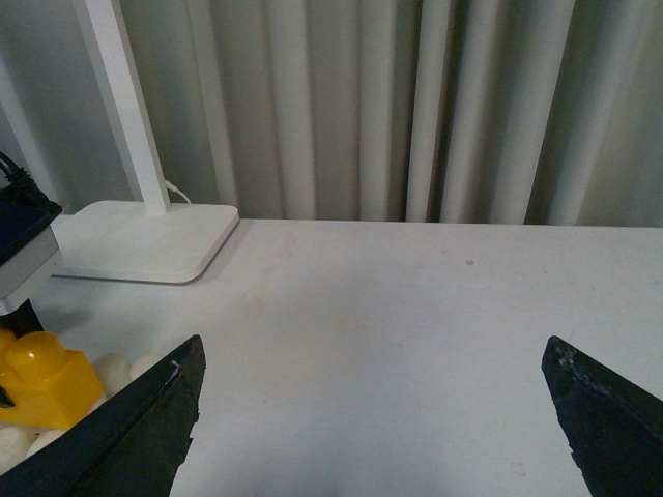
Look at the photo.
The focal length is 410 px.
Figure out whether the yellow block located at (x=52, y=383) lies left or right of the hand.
left
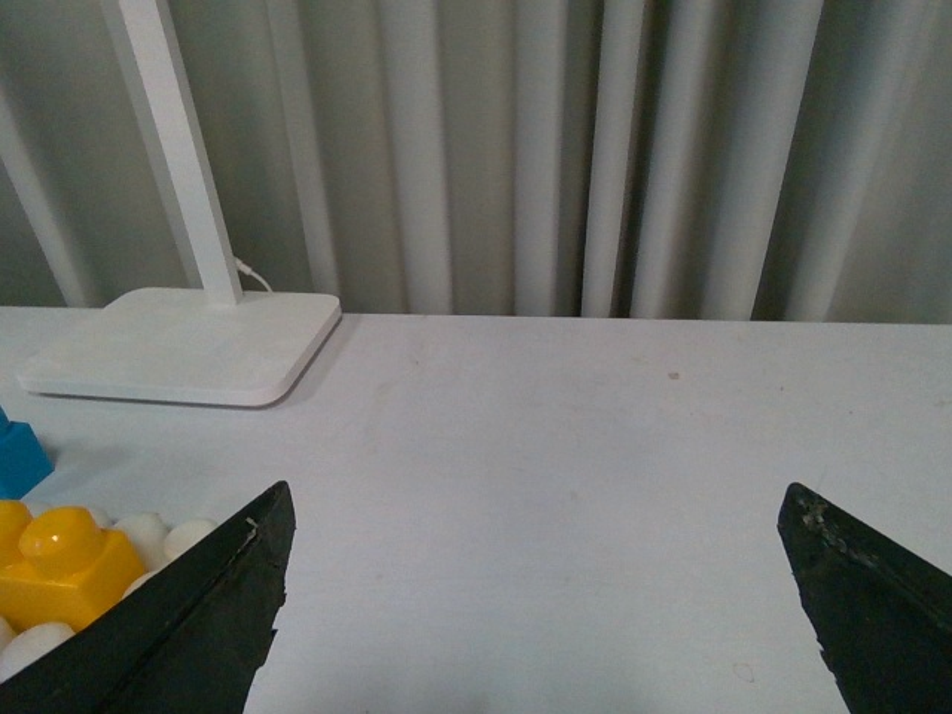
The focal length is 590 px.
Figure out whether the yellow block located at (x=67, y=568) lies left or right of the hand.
left
